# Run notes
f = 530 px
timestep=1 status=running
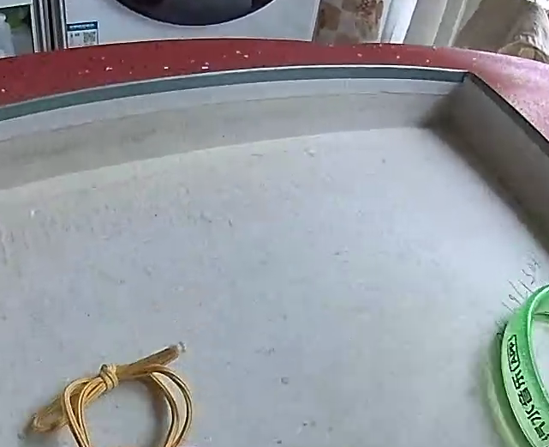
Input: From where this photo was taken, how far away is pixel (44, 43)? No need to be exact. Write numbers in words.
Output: Eighty-eight centimetres
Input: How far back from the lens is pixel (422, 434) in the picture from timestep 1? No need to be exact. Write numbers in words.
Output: Fourteen centimetres
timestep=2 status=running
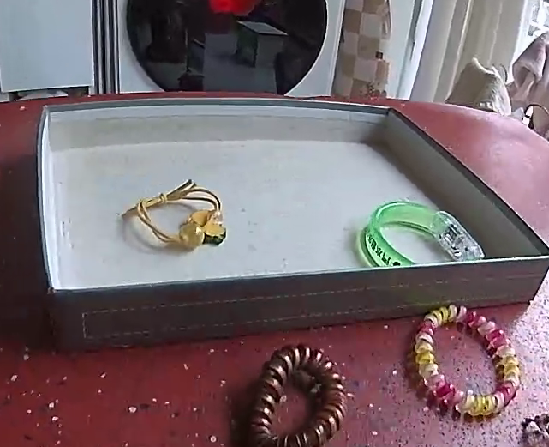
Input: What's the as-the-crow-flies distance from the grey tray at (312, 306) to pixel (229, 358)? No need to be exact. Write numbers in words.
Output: Five centimetres
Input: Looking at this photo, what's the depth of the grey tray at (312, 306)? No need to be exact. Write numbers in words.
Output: Twenty-four centimetres
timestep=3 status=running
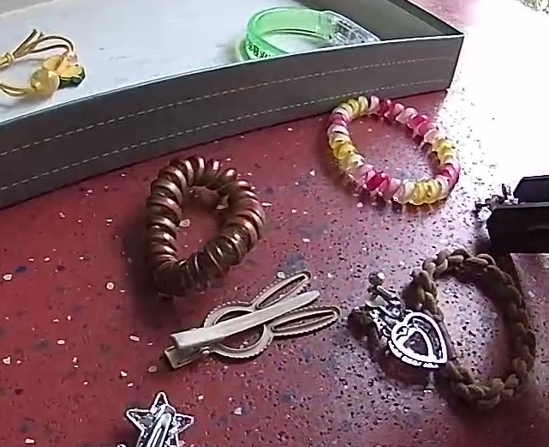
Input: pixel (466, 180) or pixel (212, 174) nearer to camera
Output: Pixel (212, 174)
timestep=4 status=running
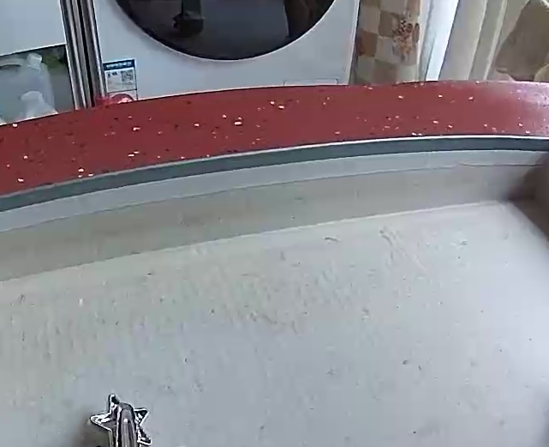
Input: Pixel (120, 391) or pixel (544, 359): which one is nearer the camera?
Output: Pixel (120, 391)
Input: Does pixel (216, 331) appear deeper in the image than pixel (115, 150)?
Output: No
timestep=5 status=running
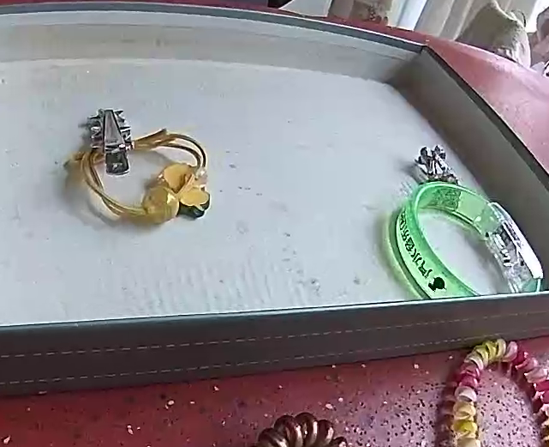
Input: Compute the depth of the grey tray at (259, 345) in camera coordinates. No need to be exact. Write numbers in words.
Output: Fifteen centimetres
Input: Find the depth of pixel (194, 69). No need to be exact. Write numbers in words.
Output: Twenty-nine centimetres
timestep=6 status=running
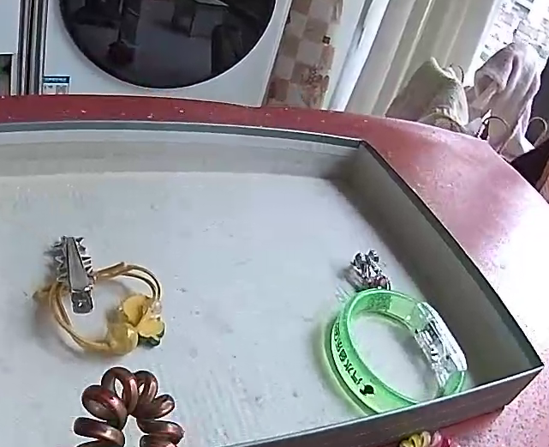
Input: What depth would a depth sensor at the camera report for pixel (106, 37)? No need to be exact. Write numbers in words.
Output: One hundred eleven centimetres
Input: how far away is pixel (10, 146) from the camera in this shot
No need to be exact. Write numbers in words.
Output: Twenty-seven centimetres
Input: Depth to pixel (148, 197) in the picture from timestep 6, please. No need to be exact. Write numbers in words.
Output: Thirty centimetres
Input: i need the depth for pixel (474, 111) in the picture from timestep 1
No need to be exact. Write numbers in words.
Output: Twenty-seven centimetres
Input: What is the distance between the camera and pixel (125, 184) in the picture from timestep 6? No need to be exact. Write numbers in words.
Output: Thirty-one centimetres
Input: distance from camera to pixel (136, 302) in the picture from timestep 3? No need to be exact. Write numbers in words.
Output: Sixteen centimetres
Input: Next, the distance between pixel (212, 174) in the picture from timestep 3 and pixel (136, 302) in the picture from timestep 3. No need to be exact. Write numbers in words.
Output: Five centimetres
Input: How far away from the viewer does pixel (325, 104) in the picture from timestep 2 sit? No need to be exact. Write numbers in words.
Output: Forty-three centimetres
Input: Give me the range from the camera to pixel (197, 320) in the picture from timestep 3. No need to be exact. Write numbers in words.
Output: Fifteen centimetres
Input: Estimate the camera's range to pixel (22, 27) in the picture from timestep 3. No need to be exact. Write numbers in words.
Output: Twenty-nine centimetres
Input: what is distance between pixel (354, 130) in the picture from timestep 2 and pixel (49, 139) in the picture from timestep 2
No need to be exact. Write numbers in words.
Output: Twenty-five centimetres
